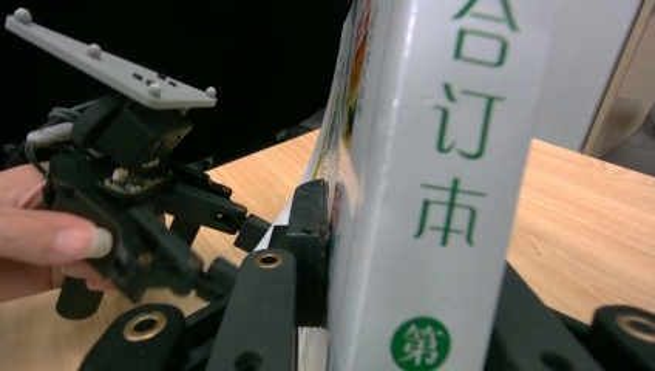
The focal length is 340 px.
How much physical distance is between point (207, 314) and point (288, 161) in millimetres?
351

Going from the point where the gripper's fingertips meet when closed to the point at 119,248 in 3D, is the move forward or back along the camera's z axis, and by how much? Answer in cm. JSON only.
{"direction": "forward", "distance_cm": 3.6}

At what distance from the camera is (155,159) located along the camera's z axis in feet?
0.642

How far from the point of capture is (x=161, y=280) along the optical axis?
15.4cm

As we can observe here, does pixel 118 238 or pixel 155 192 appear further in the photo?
pixel 155 192

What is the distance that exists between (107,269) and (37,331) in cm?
15.5

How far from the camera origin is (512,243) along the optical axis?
27.8 centimetres

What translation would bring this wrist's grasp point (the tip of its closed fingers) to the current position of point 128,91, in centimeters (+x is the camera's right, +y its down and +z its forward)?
(-10.4, -5.2, 4.9)

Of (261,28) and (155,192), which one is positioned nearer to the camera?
(155,192)

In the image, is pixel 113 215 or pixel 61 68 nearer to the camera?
pixel 113 215

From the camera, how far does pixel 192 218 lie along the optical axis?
0.698ft

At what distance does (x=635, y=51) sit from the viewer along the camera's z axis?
1079 mm

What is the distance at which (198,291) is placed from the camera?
16.5cm

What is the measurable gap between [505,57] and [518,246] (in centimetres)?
27.8

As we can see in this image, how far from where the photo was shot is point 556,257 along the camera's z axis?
0.262 m

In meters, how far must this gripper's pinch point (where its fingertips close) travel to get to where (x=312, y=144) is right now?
0.340

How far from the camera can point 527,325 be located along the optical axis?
55 mm

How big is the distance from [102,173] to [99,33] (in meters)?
1.126

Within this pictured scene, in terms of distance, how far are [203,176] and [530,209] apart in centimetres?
28.7

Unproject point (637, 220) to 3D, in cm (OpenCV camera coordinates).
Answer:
(27.0, 3.0, 29.0)

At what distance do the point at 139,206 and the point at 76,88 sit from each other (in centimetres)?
115.8

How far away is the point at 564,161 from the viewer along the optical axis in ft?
1.218

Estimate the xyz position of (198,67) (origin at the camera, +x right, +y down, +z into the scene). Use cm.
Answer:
(-47.9, -44.3, 125.4)

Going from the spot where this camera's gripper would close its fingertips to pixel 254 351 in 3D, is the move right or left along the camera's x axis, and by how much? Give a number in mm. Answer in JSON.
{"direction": "left", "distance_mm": 19}

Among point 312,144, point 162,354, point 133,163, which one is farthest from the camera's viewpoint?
point 312,144

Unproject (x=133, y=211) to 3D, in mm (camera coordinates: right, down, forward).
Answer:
(-96, 13, 167)

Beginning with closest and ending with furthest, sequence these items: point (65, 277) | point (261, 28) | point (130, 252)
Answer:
point (130, 252) < point (65, 277) < point (261, 28)
